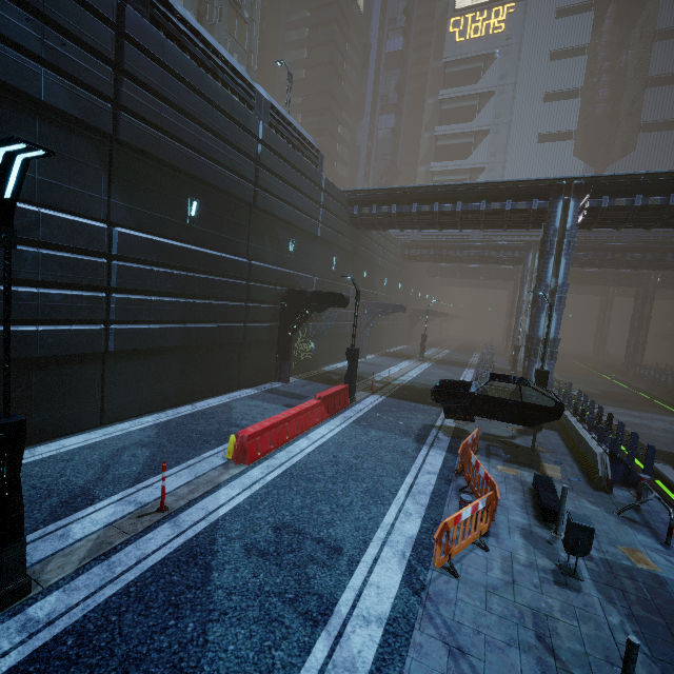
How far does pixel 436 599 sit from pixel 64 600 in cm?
524

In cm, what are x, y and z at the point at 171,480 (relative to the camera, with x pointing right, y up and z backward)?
(-377, -326, -765)

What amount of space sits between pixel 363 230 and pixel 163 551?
23.5 metres

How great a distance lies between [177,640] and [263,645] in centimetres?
106

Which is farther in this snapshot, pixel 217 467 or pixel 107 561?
pixel 217 467

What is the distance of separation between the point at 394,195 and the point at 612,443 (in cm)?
1757

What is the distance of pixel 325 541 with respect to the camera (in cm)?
616

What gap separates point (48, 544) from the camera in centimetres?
548

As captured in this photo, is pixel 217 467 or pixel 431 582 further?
pixel 217 467

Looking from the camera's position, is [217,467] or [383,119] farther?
[383,119]

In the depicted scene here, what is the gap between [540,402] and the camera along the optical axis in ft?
34.9

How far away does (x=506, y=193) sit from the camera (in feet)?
62.5

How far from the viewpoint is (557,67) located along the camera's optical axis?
5109 cm

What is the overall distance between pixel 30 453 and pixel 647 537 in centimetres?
1428

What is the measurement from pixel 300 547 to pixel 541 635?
3.75 m

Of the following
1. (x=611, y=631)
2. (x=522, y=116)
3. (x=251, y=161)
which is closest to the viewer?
(x=611, y=631)

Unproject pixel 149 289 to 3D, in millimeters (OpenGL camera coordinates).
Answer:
(-6001, 1530, -10758)

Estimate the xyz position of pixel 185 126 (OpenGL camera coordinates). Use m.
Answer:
(-5.04, 7.00, -11.23)

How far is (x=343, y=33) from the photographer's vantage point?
5025 centimetres

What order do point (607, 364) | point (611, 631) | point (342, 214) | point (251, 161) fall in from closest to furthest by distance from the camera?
point (611, 631) → point (251, 161) → point (342, 214) → point (607, 364)

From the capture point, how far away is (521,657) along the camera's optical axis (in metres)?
4.37

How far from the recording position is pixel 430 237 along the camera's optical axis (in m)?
35.1

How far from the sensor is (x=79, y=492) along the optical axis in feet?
22.7
